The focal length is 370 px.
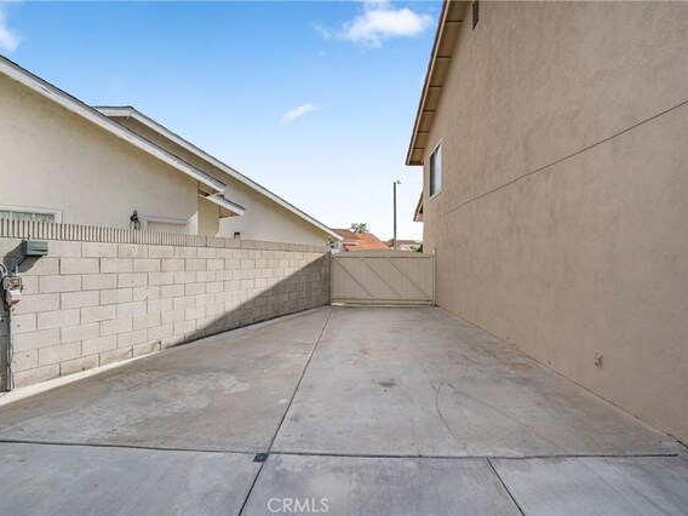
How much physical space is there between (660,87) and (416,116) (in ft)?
35.3

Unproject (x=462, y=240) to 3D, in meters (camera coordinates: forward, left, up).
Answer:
(8.90, -2.90, 0.43)

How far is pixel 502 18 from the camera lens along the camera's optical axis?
6480 millimetres

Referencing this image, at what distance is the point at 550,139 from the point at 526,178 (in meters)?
0.78

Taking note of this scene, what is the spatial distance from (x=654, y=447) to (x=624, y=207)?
2.06 metres

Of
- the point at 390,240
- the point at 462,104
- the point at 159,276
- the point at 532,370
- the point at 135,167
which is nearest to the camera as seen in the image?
the point at 532,370

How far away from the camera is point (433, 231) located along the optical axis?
12550 millimetres

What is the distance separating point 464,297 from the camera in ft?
28.4

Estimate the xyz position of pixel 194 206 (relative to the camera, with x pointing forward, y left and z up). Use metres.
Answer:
(8.66, 3.51, 1.21)

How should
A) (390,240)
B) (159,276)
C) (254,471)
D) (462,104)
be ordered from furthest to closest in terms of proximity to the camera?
(390,240) > (462,104) > (159,276) > (254,471)

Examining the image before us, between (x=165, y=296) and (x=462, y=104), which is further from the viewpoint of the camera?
(x=462, y=104)

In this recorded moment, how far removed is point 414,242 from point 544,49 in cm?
6436

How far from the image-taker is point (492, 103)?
6.90 metres

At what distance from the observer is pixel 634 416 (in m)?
3.25

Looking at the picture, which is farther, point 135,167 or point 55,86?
point 135,167

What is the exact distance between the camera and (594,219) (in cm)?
386

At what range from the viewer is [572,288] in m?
4.27

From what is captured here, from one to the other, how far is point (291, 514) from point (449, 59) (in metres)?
11.5

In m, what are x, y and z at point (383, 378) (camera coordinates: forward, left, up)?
(4.39, -0.48, -1.45)

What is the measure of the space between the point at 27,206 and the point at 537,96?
8319 mm

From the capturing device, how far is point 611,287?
141 inches

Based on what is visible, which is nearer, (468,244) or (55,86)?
(55,86)

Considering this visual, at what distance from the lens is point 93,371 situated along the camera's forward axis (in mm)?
4614
